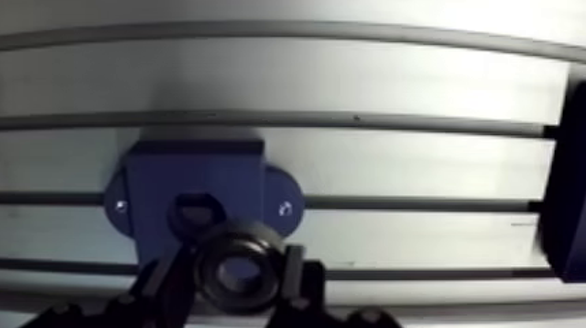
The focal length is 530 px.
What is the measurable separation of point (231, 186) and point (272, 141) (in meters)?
0.036

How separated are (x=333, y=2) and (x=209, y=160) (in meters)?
0.106

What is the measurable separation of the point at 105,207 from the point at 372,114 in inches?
6.45

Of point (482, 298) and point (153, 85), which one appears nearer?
point (153, 85)

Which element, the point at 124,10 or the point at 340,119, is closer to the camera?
the point at 124,10

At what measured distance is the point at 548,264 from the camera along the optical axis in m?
0.322

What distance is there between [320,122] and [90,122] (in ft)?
0.446

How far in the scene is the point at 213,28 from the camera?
0.279 m

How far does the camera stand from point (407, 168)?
29.9 centimetres

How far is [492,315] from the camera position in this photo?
0.326 meters

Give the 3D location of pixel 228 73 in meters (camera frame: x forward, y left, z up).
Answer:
(0.281, 0.035, 0.049)

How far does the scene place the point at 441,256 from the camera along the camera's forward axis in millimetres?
319

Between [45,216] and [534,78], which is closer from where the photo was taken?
[534,78]

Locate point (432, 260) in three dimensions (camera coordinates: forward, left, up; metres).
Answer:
(0.320, -0.088, -0.061)

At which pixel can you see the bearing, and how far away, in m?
(235, 269), 0.177 m

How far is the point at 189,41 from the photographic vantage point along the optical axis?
0.901ft

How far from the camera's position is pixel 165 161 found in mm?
273

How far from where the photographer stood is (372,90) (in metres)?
0.283
